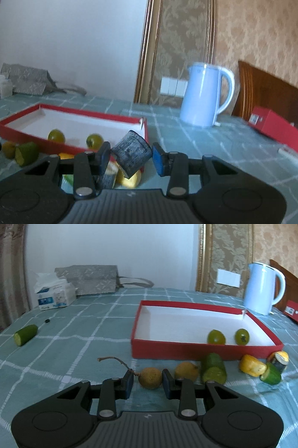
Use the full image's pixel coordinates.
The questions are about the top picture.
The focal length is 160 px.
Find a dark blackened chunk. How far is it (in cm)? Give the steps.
Location: (132, 155)
Edge pixels: (118, 164), (145, 140)
Size in the image = √((145 - 118)² + (164 - 140)²) = 36 px
Physical size ≈ 2.9 cm
Depth = focal length × physical size / size in the image = 160 × 2.9 / 36 = 12.9 cm
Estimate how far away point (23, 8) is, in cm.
80.0
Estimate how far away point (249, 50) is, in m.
0.827
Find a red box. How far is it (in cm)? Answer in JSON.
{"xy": [29, 136], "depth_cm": 24.3}
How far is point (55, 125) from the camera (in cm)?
37.3
